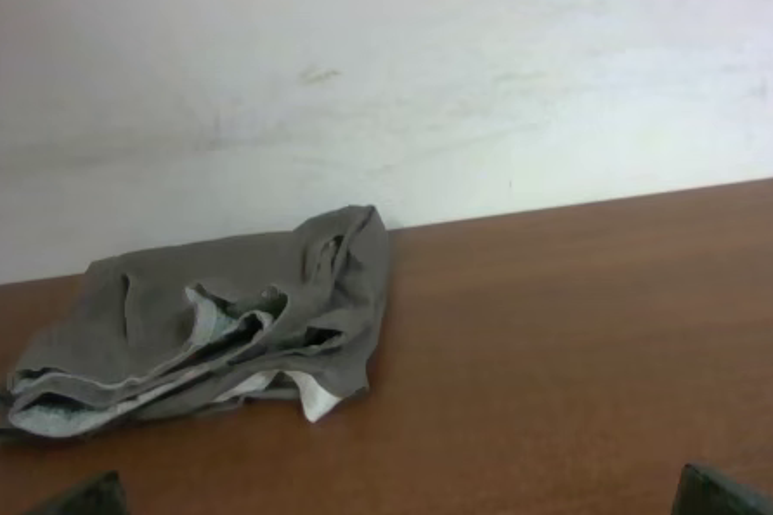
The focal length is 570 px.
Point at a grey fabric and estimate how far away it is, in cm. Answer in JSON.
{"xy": [208, 323], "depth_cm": 39.5}
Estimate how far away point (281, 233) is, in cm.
55.8
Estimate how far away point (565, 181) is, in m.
0.615
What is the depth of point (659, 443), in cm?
32.4
